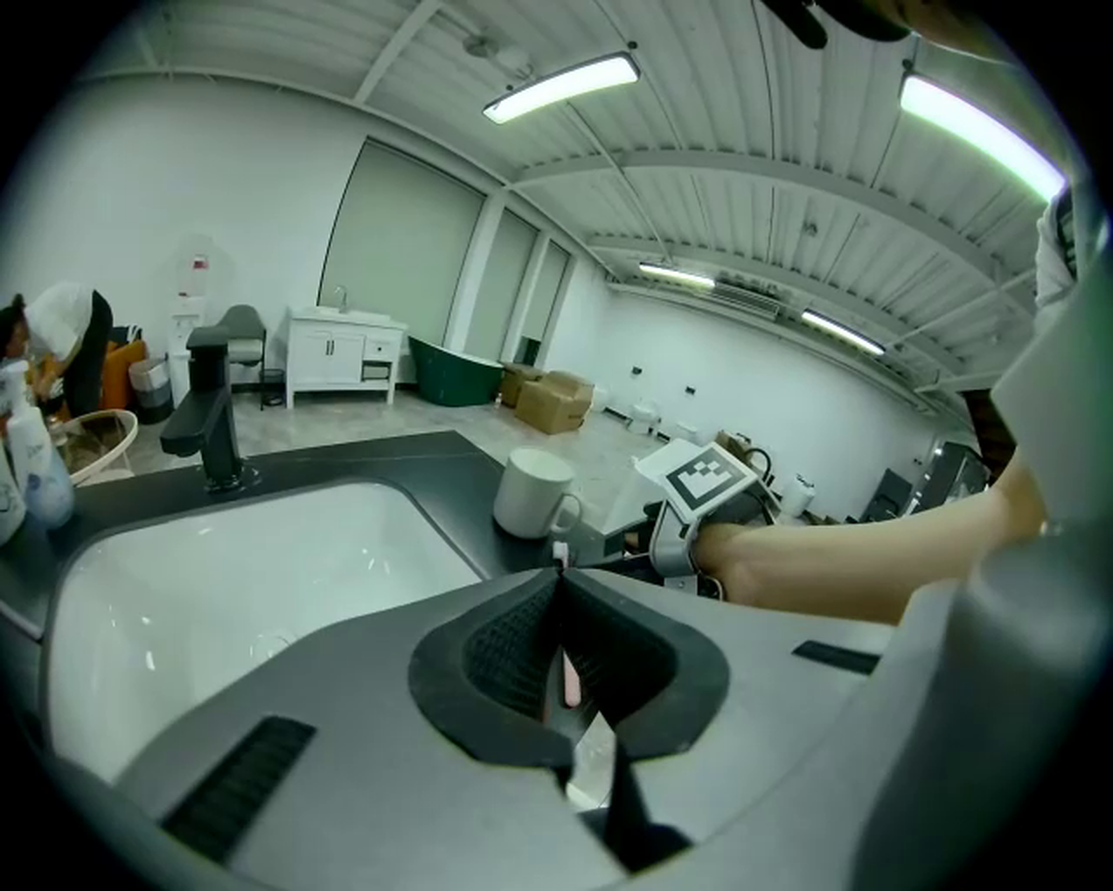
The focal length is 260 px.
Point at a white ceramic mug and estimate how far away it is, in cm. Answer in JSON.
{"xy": [534, 484], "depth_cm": 28.8}
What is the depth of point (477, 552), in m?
0.299
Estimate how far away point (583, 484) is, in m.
2.373
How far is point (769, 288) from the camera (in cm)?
305.0
